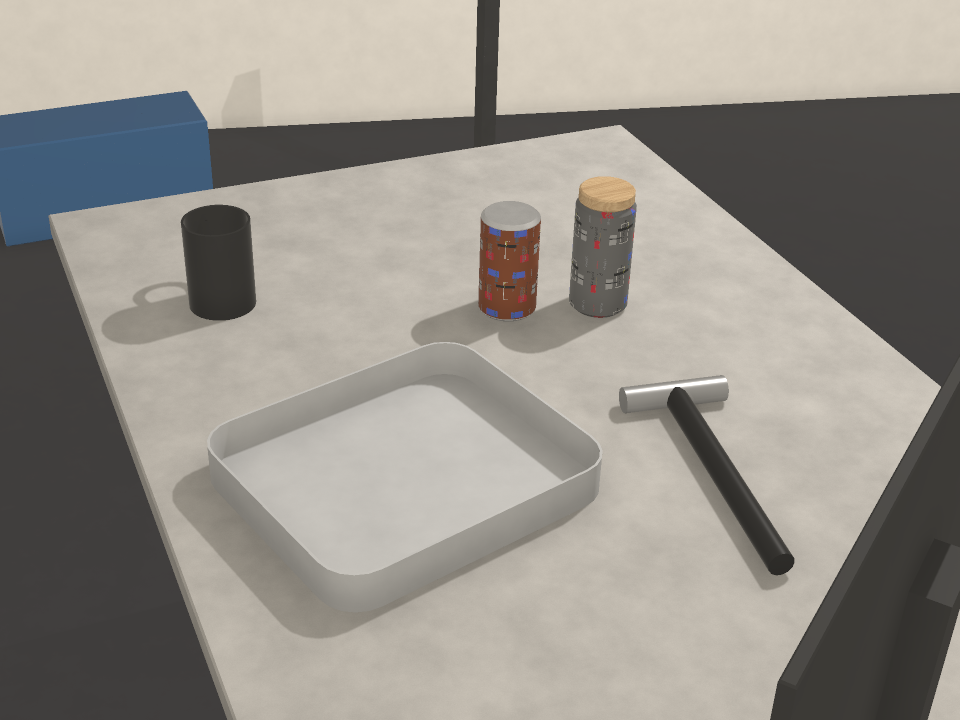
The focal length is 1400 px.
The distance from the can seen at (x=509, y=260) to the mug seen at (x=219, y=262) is 1.0 ft.
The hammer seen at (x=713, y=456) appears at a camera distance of 4.4 ft.
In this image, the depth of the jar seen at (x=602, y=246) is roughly 5.0 ft.
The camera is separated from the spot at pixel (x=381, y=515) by 4.2 ft.
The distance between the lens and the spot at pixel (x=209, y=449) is 4.2 ft.
